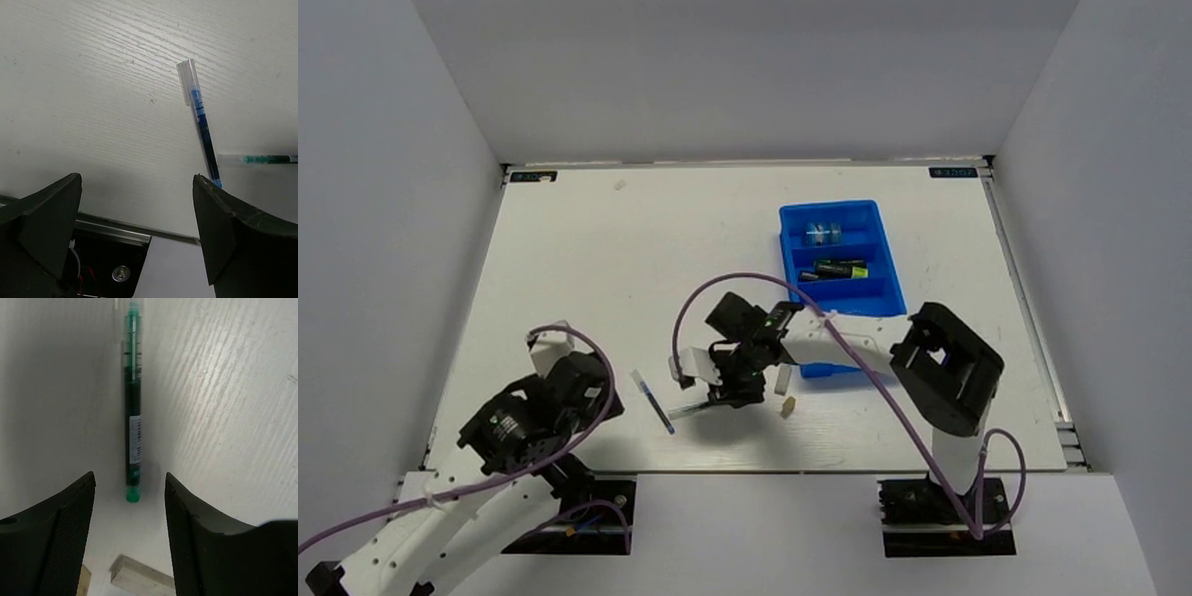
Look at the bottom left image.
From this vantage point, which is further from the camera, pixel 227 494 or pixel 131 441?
pixel 227 494

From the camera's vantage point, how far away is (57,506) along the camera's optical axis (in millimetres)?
89

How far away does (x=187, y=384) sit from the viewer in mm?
142

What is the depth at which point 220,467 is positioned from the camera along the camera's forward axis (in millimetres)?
161

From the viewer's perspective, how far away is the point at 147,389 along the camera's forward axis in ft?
0.47

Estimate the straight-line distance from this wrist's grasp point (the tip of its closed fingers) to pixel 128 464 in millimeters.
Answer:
9

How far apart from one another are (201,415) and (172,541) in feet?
0.25

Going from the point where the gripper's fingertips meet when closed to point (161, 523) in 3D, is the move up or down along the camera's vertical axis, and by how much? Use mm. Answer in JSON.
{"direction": "down", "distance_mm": 36}

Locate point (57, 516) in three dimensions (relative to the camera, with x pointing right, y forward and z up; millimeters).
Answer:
(-31, 81, -24)

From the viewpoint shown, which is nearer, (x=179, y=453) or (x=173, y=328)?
(x=173, y=328)

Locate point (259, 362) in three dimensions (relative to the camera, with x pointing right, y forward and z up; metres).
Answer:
(0.062, 0.139, 0.047)

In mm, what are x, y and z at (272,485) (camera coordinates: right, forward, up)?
(84, 166, -26)

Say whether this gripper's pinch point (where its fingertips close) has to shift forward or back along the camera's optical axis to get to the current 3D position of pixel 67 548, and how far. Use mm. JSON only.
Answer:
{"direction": "back", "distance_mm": 58}

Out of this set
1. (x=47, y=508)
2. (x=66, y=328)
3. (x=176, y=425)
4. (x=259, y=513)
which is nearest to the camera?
(x=47, y=508)

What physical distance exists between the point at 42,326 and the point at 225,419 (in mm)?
117

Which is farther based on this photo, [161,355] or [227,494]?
[227,494]

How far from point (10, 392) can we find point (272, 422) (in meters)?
0.16

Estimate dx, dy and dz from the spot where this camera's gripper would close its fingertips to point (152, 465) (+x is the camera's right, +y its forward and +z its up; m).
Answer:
(0.014, 0.010, 0.006)

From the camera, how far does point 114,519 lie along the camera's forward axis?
0.17 meters

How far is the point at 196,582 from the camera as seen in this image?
69 millimetres

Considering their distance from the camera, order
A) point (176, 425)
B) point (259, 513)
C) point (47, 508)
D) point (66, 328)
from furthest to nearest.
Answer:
point (259, 513) > point (176, 425) > point (66, 328) > point (47, 508)

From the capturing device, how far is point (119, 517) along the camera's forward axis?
0.17m

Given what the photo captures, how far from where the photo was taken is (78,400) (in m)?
0.14

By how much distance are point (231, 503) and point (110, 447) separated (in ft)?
0.30

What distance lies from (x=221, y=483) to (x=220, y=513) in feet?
0.27

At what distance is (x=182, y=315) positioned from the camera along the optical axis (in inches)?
5.12

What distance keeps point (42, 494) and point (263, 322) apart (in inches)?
6.72
